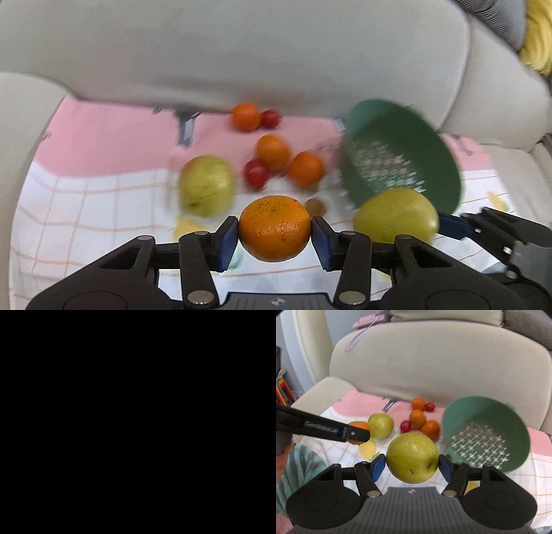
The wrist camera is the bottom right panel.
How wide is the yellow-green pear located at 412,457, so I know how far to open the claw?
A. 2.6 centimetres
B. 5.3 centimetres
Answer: B
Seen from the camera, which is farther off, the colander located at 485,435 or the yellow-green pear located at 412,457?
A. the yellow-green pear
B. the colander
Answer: B
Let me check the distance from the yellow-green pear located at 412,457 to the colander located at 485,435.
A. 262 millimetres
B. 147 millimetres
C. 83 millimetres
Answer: A
